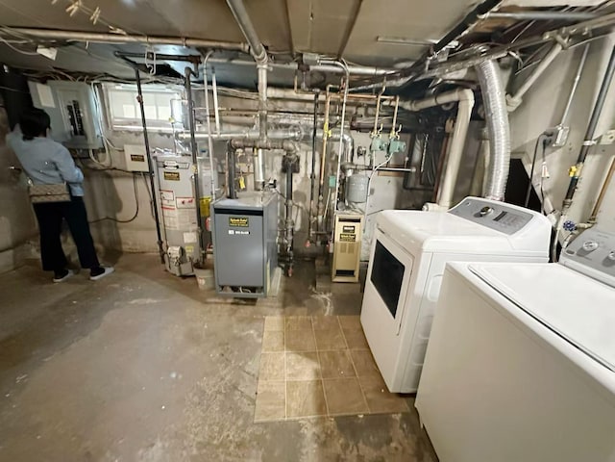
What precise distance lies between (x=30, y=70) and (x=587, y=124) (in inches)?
210

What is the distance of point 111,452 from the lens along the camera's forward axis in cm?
126

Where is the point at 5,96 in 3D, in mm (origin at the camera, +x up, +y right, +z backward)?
(1496, -3373, -2711)

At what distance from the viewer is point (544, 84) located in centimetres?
192

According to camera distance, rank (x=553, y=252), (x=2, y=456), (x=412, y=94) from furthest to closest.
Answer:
(x=412, y=94) → (x=553, y=252) → (x=2, y=456)

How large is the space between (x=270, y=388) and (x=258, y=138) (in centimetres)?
235

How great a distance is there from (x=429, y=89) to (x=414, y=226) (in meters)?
1.90

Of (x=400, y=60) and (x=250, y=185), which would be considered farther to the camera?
(x=250, y=185)

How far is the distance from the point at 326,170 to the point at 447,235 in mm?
2211

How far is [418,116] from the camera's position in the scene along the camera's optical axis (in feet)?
10.2

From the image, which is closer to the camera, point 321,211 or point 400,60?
point 400,60

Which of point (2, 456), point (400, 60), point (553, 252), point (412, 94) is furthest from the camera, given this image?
point (412, 94)

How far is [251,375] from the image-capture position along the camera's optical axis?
68.2 inches

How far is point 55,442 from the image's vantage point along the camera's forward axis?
1.30 metres

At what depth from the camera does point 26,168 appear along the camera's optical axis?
243 cm

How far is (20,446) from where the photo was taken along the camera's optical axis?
1271 mm

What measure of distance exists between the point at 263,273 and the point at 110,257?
2.57 m

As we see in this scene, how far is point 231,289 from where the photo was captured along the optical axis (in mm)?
2469

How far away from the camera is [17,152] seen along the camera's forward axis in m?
2.40

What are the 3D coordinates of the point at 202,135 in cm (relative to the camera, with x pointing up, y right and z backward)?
(113, -124, -287)

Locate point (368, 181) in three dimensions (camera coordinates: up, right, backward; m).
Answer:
(0.61, 0.75, -2.99)

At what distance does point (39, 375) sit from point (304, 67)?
123 inches

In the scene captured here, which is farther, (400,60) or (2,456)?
(400,60)
